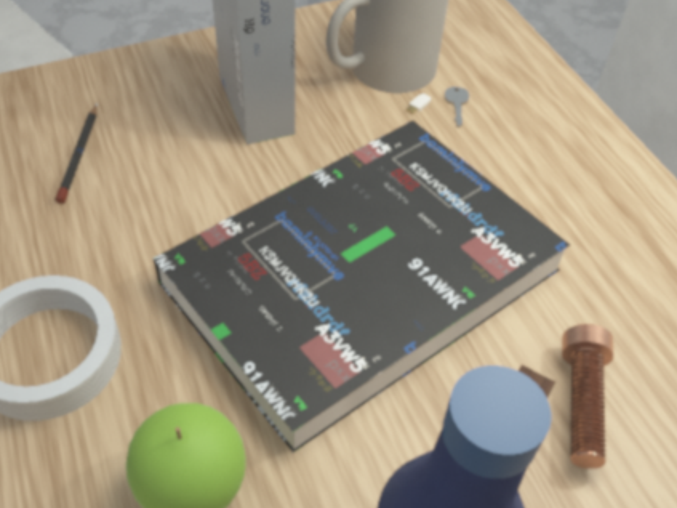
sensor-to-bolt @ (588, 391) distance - 48.3 cm
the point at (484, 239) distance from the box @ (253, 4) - 23.0 cm
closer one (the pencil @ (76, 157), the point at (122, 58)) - The pencil @ (76, 157)
